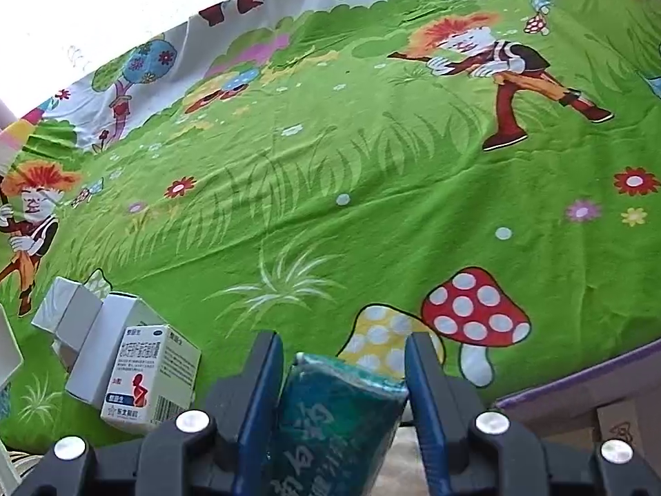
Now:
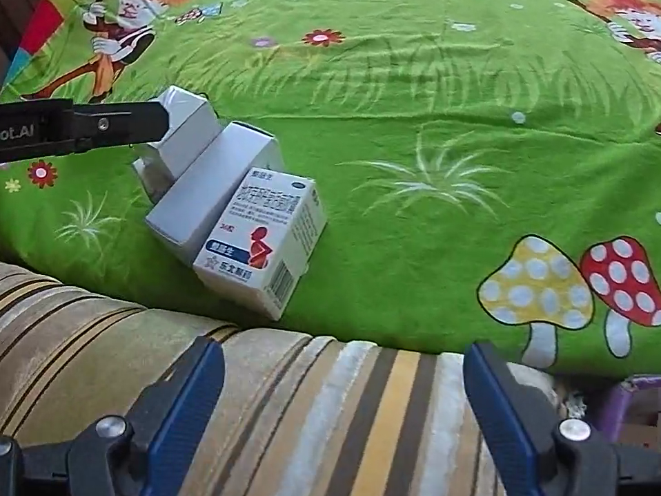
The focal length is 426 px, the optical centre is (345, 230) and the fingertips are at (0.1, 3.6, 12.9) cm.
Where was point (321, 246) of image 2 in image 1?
[200, 374]
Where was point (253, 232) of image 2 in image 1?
[133, 380]
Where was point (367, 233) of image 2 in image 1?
[232, 352]
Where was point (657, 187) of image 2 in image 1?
[493, 205]
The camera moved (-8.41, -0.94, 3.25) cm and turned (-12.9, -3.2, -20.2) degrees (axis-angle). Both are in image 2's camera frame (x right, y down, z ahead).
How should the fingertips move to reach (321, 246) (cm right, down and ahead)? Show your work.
Match in image 1: (200, 374)
Lens distortion: too large to triangulate
Estimated depth: about 24.5 cm
Right of the camera = (x - centre x) * depth / focal length = (321 - 345) * 24.5 / 426 = -1.4 cm
Down from the camera = (y - centre y) * depth / focal length = (246 - 230) * 24.5 / 426 = 0.9 cm
From the fingertips = (right, down, depth) - fingertips = (-1.4, 0.9, 24.5) - (0.1, 3.6, 12.9) = (-1.5, -2.7, 11.6) cm
Between the fingers? no
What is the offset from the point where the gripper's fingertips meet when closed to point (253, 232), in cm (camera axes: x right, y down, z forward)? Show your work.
Match in image 1: (133, 380)
Lens distortion: too large to triangulate
Estimated depth: about 20.8 cm
Right of the camera = (x - centre x) * depth / focal length = (253 - 345) * 20.8 / 426 = -4.5 cm
Down from the camera = (y - centre y) * depth / focal length = (232 - 230) * 20.8 / 426 = 0.1 cm
From the fingertips = (right, down, depth) - fingertips = (-4.5, 0.1, 20.8) - (0.1, 3.6, 12.9) = (-4.6, -3.5, 7.9) cm
Between the fingers? no
